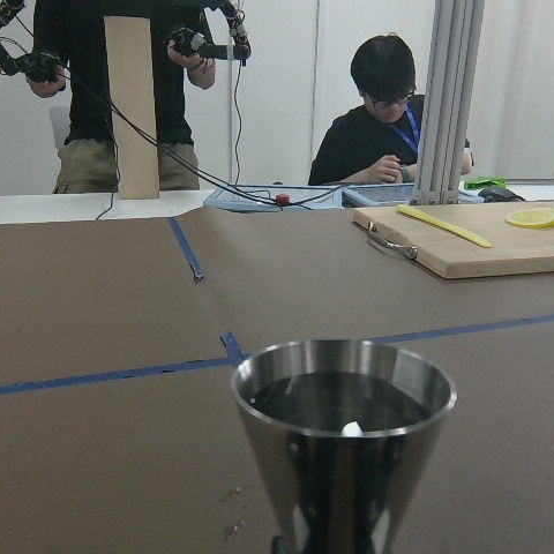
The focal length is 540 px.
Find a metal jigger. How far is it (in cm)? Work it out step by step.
Position in the image: (313, 449)
Opposite edges: (253, 447), (432, 447)
Apparent size = 432 − 253 = 179 px
Actual size ≈ 5.3 cm
Distance from the camera = focal length × actual size ÷ apparent size = 540 × 5.3 ÷ 179 = 16.0 cm
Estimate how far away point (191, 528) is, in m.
0.23
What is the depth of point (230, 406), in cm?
31.5
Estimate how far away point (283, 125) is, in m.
2.66
